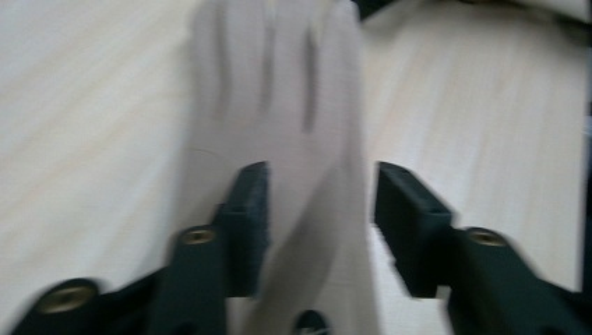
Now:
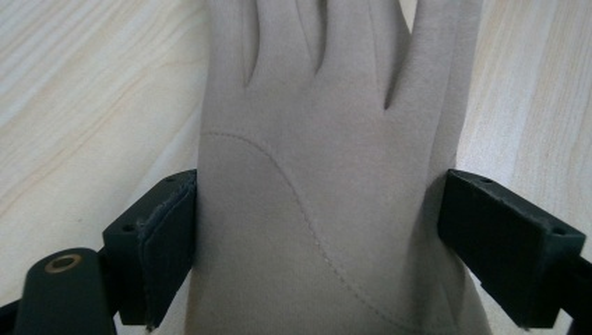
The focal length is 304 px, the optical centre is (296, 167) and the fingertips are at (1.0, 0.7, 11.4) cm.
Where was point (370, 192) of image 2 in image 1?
[296, 187]
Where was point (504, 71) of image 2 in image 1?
[407, 118]
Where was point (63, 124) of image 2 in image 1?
[82, 135]
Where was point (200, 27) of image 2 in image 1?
[189, 69]
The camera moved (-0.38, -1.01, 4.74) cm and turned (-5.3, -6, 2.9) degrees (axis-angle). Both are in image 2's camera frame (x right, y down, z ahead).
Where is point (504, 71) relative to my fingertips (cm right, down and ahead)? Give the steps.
In image 1: (407, 118)
Lens distortion: small
With the camera's turn undone = (407, 118) rotated by (5.3, 6, -2.9) degrees = (444, 79)
Shift in x = 444 - 504 = -60 px
Pixels from centre = 444 - 296 = 148 px
Depth = (focal length * move right - pixels from centre * move ahead) / shift = (304 * (-0.38) - 148 * 4.74) / (-60) = (-115.52 - 701.52) / (-60) = -817.04 / (-60) = 13.6 cm
Right of the camera = (x - centre x) * depth / focal length = (504 - 296) * 13.6 / 304 = 9.3 cm
Down from the camera = (y - centre y) * depth / focal length = (71 - 167) * 13.6 / 304 = -4.3 cm
Offset = (right, down, depth) - fingertips = (9.3, -4.3, 13.6) - (1.0, 0.7, 11.4) = (8.3, -5.0, 2.2) cm
Would closing now pinch that exact spot? no
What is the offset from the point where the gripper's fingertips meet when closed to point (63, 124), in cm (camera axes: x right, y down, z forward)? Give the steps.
In image 1: (82, 135)
Lens distortion: small
With the camera's turn undone = (82, 135) rotated by (5.3, 6, -2.9) degrees = (122, 119)
Shift in x = 122 - 63 = 59 px
Pixels from centre = 122 - 296 = -174 px
Depth = (focal length * move right - pixels from centre * move ahead) / shift = (304 * (-0.38) - (-174) * 4.74) / 59 = (-115.52 - (-824.76)) / 59 = 709.24 / 59 = 12.0 cm
Right of the camera = (x - centre x) * depth / focal length = (63 - 296) * 12.0 / 304 = -9.2 cm
Down from the camera = (y - centre y) * depth / focal length = (124 - 167) * 12.0 / 304 = -1.7 cm
Offset = (right, down, depth) - fingertips = (-9.2, -1.7, 12.0) - (1.0, 0.7, 11.4) = (-10.2, -2.4, 0.6) cm
Would closing now pinch that exact spot? no
